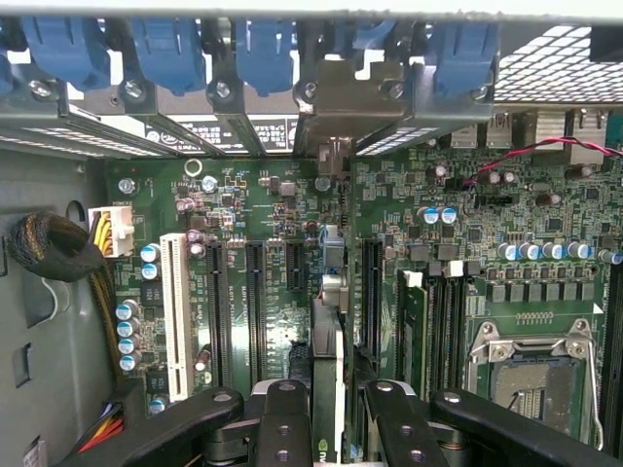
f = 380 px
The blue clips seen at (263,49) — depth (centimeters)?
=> The blue clips seen at (263,49) sits about 8 cm away.
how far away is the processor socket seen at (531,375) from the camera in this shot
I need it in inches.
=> Estimated at 9 in.
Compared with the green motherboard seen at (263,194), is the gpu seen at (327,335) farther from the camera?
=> No
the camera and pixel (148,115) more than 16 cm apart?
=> No
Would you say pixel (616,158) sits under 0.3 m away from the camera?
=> Yes
